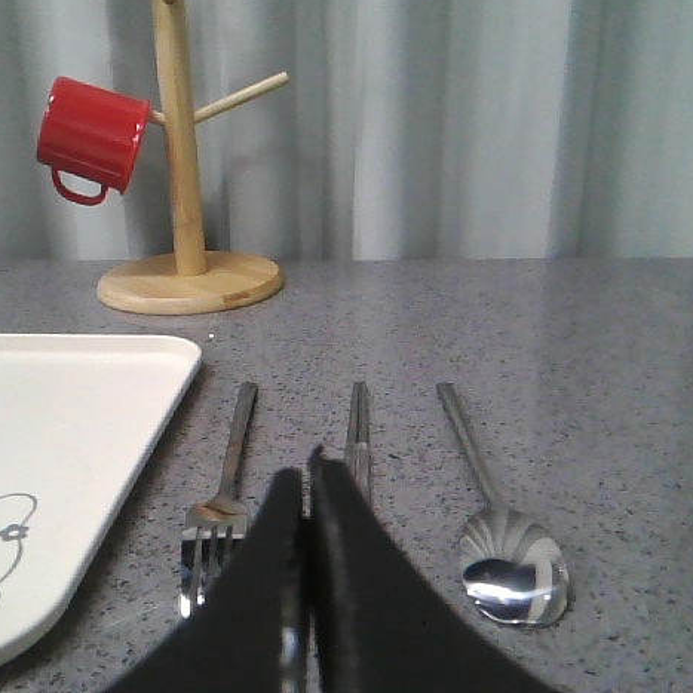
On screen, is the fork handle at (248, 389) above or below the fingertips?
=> In the picture, the fork handle at (248, 389) is above the fingertips.
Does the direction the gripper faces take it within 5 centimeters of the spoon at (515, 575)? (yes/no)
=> No
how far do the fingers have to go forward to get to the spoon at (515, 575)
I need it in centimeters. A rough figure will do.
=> I'd say 11 centimeters.
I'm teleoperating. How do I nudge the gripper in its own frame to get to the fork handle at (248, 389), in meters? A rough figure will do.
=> Shift 0.03 meters left, 0.11 meters down and 0.27 meters forward.
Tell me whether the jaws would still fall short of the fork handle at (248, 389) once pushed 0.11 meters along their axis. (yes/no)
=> Yes
